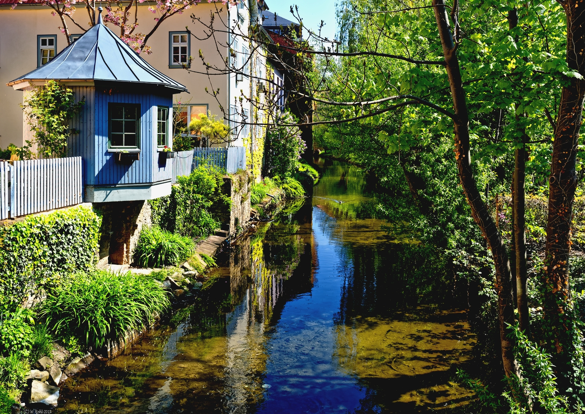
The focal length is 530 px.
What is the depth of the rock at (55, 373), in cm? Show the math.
Endpoints: (53, 363), (58, 384)
True size ≈ 37.0 cm
Apparent size = √((58 − 53)² + (384 − 363)²) = 22 px
Distance from the camera = focal length × true size ÷ apparent size = 530 × 37.0 ÷ 22 = 891.4 cm
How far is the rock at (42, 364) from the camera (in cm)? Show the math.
Endpoints: (37, 368), (49, 357)
True size ≈ 27.4 cm
Apparent size = √((49 − 37)² + (368 − 357)²) = 16 px
Distance from the camera = focal length × true size ÷ apparent size = 530 × 27.4 ÷ 16 = 907.6 cm
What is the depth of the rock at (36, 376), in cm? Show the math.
Endpoints: (26, 373), (49, 376)
True size ≈ 37.6 cm
Apparent size = √((49 − 26)² + (376 − 373)²) = 23 px
Distance from the camera = focal length × true size ÷ apparent size = 530 × 37.6 ÷ 23 = 866.4 cm
